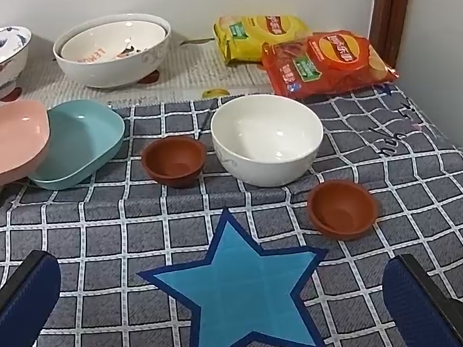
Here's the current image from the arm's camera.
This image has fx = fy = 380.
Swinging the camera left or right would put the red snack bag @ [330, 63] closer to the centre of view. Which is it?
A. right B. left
A. right
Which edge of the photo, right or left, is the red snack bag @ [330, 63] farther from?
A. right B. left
B. left
